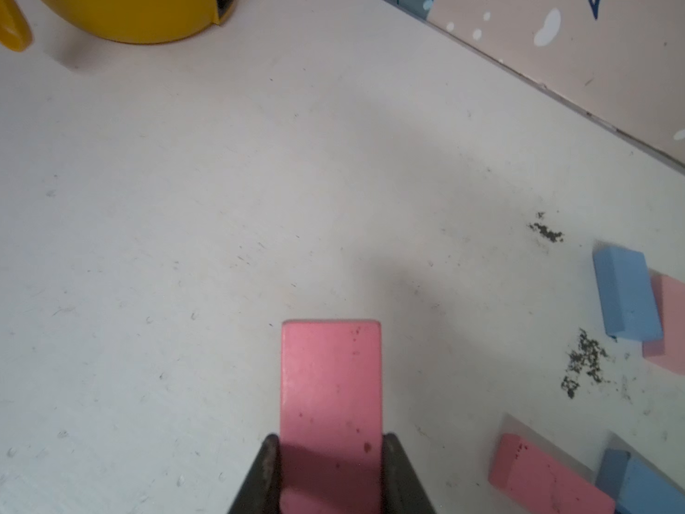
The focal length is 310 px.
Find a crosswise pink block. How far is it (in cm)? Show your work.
Location: (678, 352)
Edges: (674, 278), (674, 371)
Apparent size = 371 - 278 = 93 px
Real size ≈ 6.3 cm
Depth = focal length * real size / apparent size = 310 * 6.3 / 93 = 21.0 cm
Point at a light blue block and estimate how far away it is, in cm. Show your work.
Location: (631, 321)
Edges: (618, 247), (635, 339)
Apparent size = sqrt((635 - 618)^2 + (339 - 247)^2) = 94 px
Real size ≈ 6.3 cm
Depth = focal length * real size / apparent size = 310 * 6.3 / 94 = 20.8 cm
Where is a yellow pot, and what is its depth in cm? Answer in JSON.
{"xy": [125, 20], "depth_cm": 22.3}
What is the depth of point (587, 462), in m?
0.19
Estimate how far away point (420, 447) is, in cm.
18.0
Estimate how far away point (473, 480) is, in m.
0.18
